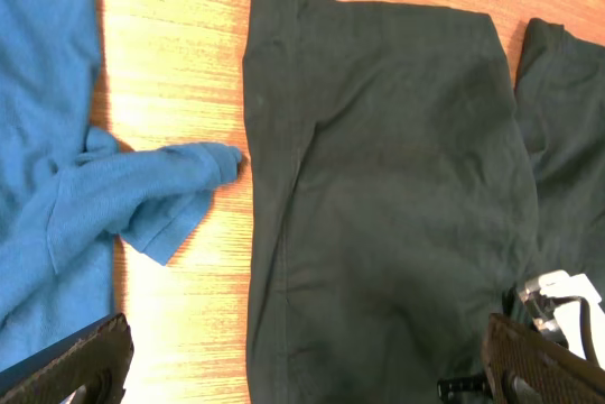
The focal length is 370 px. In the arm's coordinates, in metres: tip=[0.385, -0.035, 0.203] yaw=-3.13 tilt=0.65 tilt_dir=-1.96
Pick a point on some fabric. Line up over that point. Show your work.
Fabric: at (52, 192)
Spot straight below the gripper: (233, 277)
Offset right in the image ~ -0.123 m
Offset up in the image ~ 0.057 m
Image right, in the arm's axes = (cos(yaw), sin(yaw)) = (cos(-3.13), sin(-3.13)) = (-1.000, -0.012)
Image up, in the arm's axes = (-sin(yaw), cos(yaw)) = (0.012, -1.000)
Move = offset right * image right + offset up * image up = -0.123 * (-1.000, -0.012) + 0.057 * (0.012, -1.000) = (0.124, -0.056) m
Goal = tip + move = (0.385, -0.035) + (0.124, -0.056) = (0.509, -0.091) m
Length of the move = sqrt(0.124**2 + (-0.056)**2) = 0.136 m
Lined up before moving (within 0.02 m)? 0.136 >= 0.02, so no
